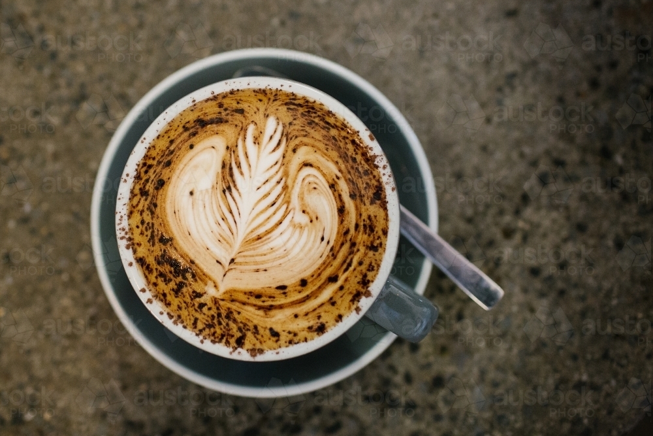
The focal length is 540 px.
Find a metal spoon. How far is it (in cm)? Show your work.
Location: (427, 240)
Edge pixels: (245, 67), (493, 304)
Size in the image = sqrt((493 - 245)^2 + (304 - 67)^2) = 343 px
Physical size ≈ 15.0 cm
Distance from the camera = focal length * physical size / size in the image = 540 * 15.0 / 343 = 23.6 cm
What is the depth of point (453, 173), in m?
0.28
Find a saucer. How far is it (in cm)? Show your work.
Location: (328, 354)
Edge pixels: (198, 383), (334, 64)
Size in the image = sqrt((334 - 198)^2 + (383 - 64)^2) = 347 px
Physical size ≈ 14.6 cm
Distance from the camera = focal length * physical size / size in the image = 540 * 14.6 / 347 = 22.7 cm
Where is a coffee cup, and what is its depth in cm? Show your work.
Location: (382, 288)
Edge pixels: (129, 157), (435, 319)
Size in the image = sqrt((435 - 129)^2 + (319 - 157)^2) = 346 px
Physical size ≈ 12.4 cm
Distance from the camera = focal length * physical size / size in the image = 540 * 12.4 / 346 = 19.4 cm
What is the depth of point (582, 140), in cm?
28.6
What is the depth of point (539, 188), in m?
0.28
